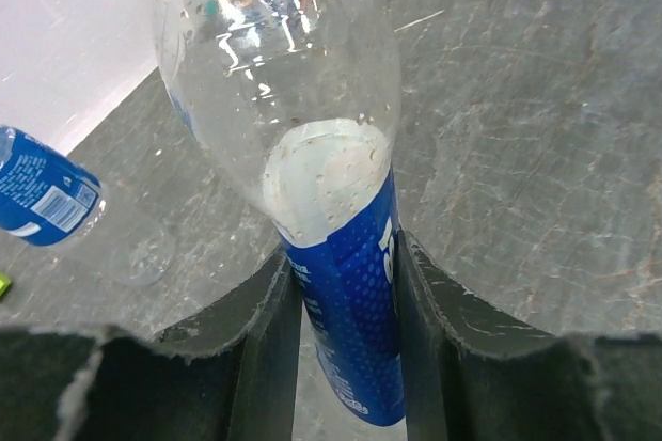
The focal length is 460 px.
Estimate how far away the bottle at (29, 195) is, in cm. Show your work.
Real size ~ 6.4 cm
Edge pixels: (9, 233), (54, 152)
Apparent size = sqrt((54 - 9)**2 + (233 - 152)**2) = 93 px
Distance = focal length * real size / apparent size = 460 * 6.4 / 93 = 31.7 cm
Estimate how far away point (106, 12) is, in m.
0.581
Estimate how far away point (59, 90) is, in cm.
58.5
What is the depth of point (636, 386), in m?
0.032
